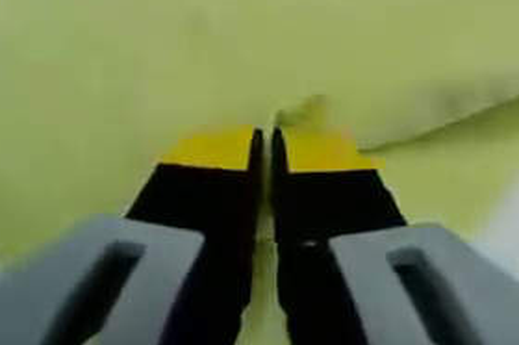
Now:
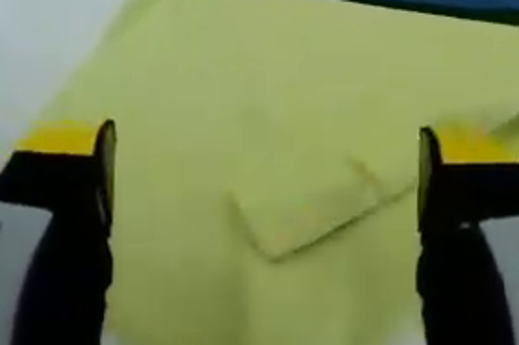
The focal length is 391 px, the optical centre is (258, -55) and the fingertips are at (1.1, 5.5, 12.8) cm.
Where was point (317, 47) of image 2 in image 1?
out of view
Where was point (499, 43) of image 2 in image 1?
out of view
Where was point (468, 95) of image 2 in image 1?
[446, 29]
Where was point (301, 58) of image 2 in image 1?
out of view
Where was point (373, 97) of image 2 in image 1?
[333, 15]
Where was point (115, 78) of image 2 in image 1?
out of view
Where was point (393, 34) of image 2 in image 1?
out of view
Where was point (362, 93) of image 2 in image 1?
[321, 9]
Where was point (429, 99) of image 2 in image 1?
[400, 27]
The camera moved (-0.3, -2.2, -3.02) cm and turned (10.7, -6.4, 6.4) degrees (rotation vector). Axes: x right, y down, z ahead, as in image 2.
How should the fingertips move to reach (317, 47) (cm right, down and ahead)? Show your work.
Same point in image 1: out of view, so can't triangulate
Estimated depth ≈ 20.7 cm
Right of the camera = (x - centre x) × depth / focal length = (317 - 258) × 20.7 / 391 = 3.1 cm
Down from the camera = (y - centre y) × depth / focal length = (47 - (-55)) × 20.7 / 391 = 5.4 cm
From the fingertips = (right, down, depth) - fingertips = (3.1, 5.4, 20.7) - (1.1, 5.5, 12.8) = (2.0, -0.1, 7.9) cm
Between the fingers? no
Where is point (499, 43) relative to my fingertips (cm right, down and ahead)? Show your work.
Same point in image 1: out of view, so can't triangulate
Estimated depth ≈ 17.2 cm
Right of the camera ≈ 12.6 cm
Down from the camera ≈ 5.1 cm
From the fingertips = (right, down, depth) - fingertips = (12.6, 5.1, 17.2) - (1.1, 5.5, 12.8) = (11.5, -0.4, 4.4) cm
Between the fingers? no
